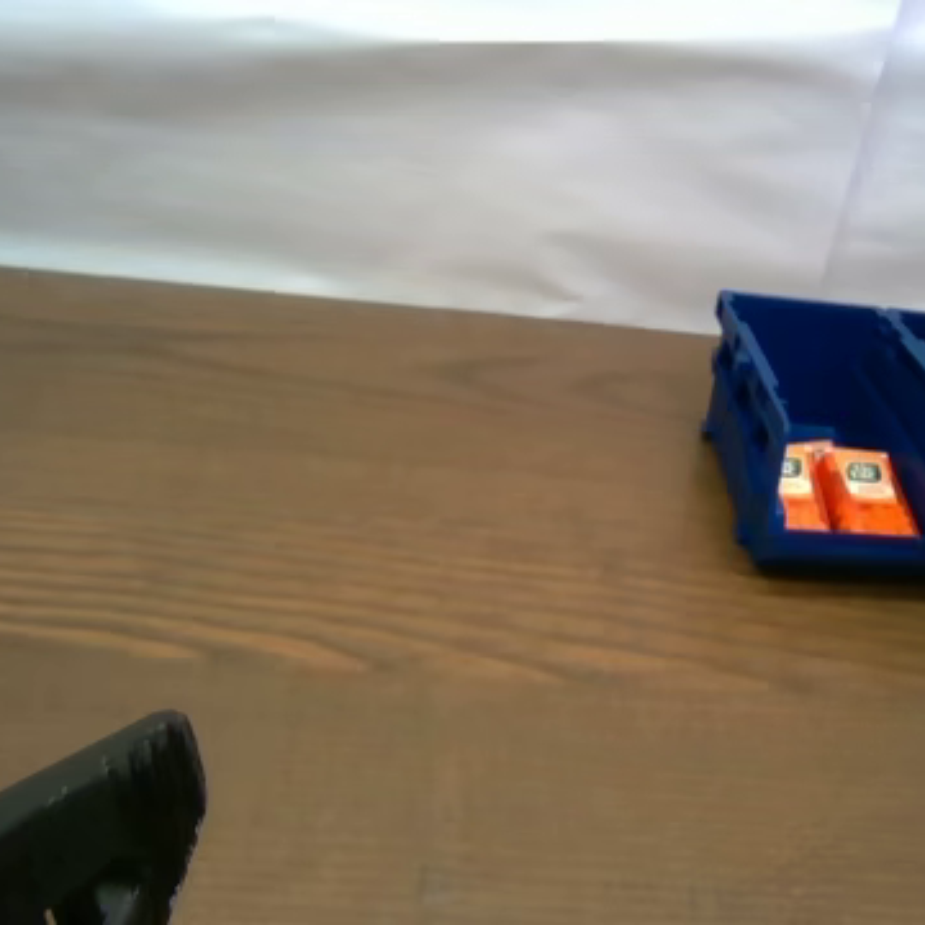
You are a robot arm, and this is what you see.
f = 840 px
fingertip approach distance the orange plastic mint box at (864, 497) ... 29 cm.
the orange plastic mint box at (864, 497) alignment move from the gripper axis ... 12 cm right / 12 cm down.
